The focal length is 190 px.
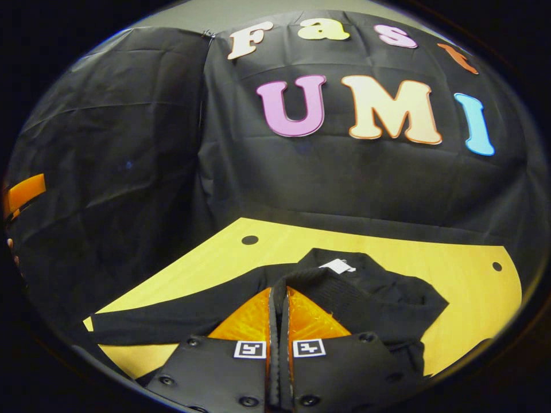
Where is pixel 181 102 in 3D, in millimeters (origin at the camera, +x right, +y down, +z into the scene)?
(-450, -588, 707)

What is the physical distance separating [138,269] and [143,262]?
4.7 cm

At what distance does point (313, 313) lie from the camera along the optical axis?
3.73 inches

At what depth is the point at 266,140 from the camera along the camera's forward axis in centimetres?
77.7

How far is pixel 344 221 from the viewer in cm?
75.6

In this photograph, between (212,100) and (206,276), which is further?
(212,100)

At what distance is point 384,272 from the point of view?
34.4 centimetres

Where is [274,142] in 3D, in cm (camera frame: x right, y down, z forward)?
(-0.5, -31.1, 76.6)

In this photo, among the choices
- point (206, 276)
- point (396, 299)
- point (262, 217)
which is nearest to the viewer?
point (396, 299)

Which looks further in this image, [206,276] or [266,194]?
[266,194]

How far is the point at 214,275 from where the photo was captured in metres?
0.393

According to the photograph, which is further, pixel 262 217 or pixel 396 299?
pixel 262 217

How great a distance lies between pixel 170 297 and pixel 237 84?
97.8 cm

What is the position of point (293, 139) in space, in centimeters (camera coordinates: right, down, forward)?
(7.3, -31.1, 72.7)

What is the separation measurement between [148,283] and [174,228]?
497 mm

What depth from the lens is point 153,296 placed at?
1.004 feet

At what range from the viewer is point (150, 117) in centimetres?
60.0

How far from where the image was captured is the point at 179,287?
13.49 inches

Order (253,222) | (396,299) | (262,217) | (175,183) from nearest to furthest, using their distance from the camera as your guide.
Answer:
(396,299) → (253,222) → (175,183) → (262,217)

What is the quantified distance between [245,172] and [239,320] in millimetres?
844

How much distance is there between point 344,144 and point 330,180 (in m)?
0.173

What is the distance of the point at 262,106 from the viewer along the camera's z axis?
724mm

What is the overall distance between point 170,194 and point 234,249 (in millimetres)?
501
